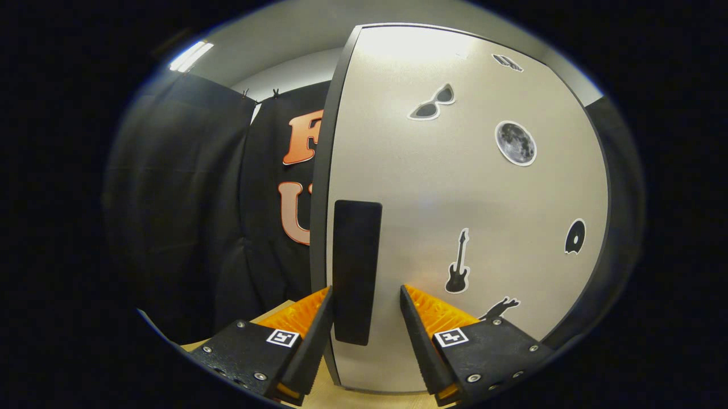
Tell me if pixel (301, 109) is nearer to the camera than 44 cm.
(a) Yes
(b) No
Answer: b
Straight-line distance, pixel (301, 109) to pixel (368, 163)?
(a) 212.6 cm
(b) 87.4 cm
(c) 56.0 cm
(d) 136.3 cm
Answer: b
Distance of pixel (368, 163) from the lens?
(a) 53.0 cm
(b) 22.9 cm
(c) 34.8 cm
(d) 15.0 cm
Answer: d
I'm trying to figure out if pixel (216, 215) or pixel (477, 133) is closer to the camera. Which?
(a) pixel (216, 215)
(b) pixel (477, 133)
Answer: b
